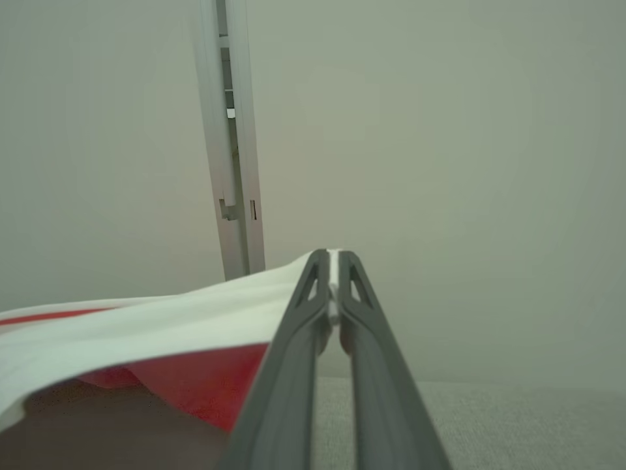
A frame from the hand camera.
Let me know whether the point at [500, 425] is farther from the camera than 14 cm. Yes
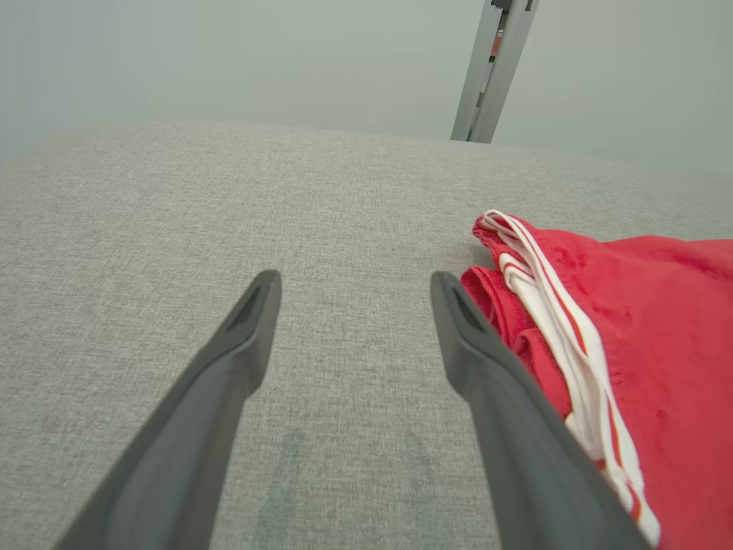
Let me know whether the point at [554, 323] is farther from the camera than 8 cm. Yes
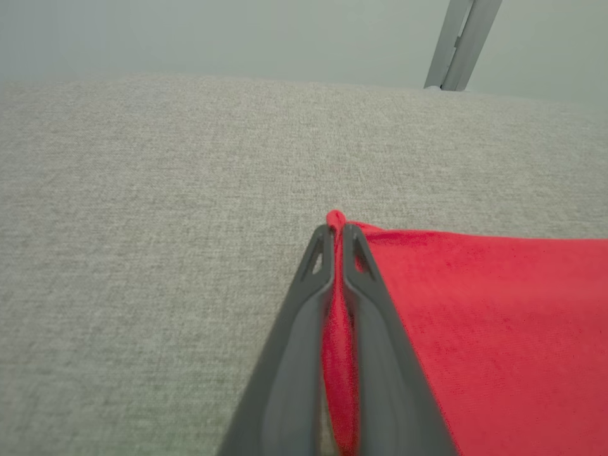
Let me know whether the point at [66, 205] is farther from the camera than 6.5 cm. Yes
